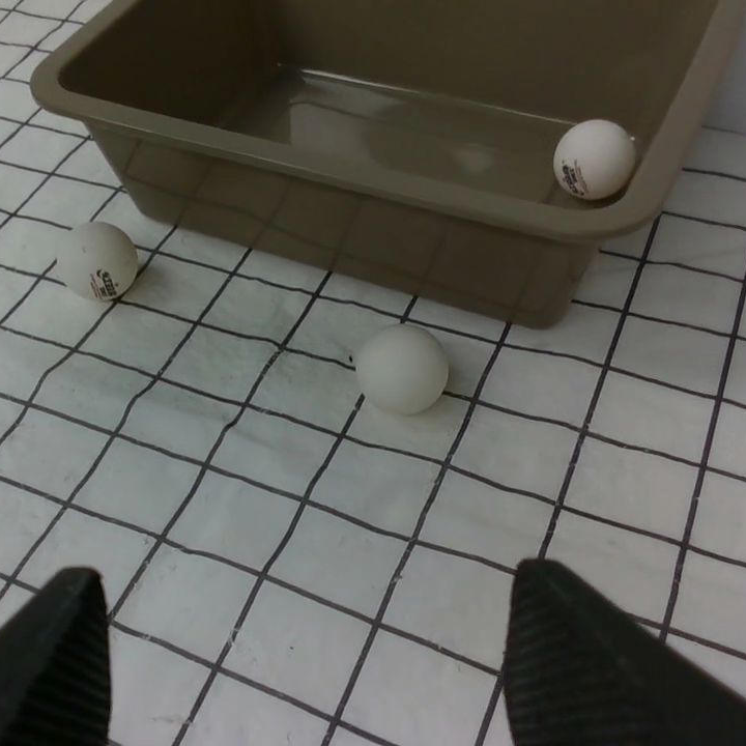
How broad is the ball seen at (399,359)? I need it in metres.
0.038 m
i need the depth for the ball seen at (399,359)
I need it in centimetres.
39.7 cm
